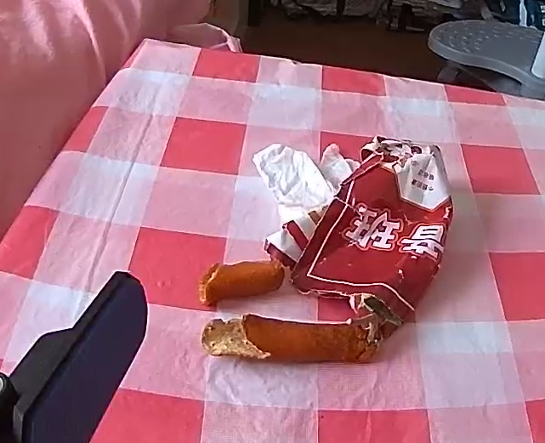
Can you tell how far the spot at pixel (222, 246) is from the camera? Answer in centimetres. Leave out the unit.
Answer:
32.5
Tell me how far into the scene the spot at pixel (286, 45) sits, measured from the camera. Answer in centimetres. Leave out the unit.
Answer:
130.9
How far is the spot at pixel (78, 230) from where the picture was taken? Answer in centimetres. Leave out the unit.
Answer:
32.1
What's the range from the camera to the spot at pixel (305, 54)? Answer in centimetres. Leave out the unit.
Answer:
129.0
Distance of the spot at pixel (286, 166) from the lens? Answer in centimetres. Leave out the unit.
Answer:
35.2
